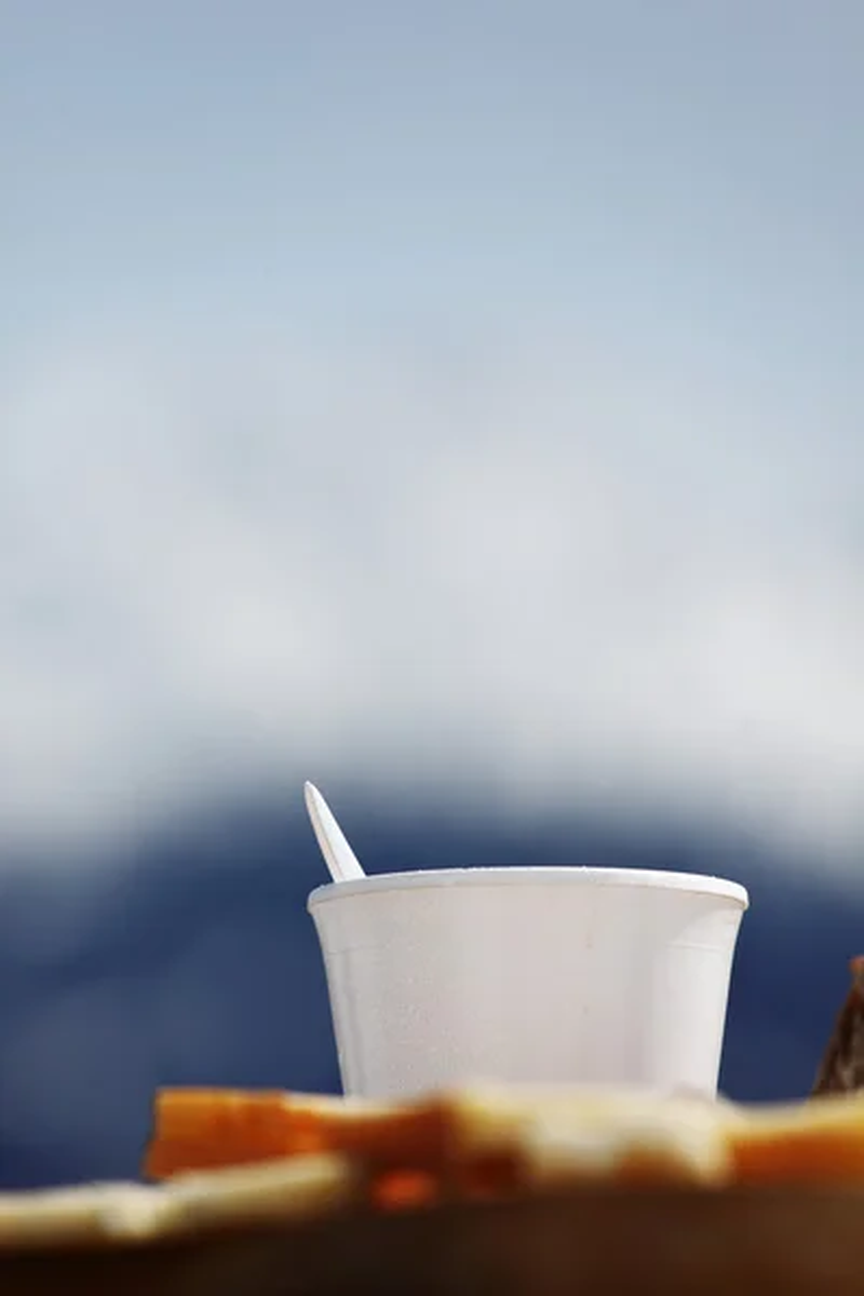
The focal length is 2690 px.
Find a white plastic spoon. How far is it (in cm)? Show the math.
Pixel: (331, 839)
Edge pixels: (307, 783), (351, 880)
Apparent span = √((351 - 307)² + (880 - 783)²) = 107 px
Physical span ≈ 2.9 cm
Depth = focal length · physical span / apparent span = 2690 · 2.9 / 107 = 72.9 cm
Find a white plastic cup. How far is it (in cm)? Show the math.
Pixel: (530, 977)
Edge pixels: (327, 977), (729, 977)
Apparent span = 729 - 327 = 402 px
Physical span ≈ 9.8 cm
Depth = focal length · physical span / apparent span = 2690 · 9.8 / 402 = 65.6 cm
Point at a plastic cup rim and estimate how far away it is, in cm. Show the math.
Pixel: (532, 880)
Edge pixels: (312, 893), (739, 884)
Apparent span = √((739 - 312)² + (893 - 884)²) = 427 px
Physical span ≈ 10.4 cm
Depth = focal length · physical span / apparent span = 2690 · 10.4 / 427 = 65.5 cm
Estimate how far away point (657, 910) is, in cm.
65.9
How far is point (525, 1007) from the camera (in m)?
0.656
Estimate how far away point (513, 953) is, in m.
0.657
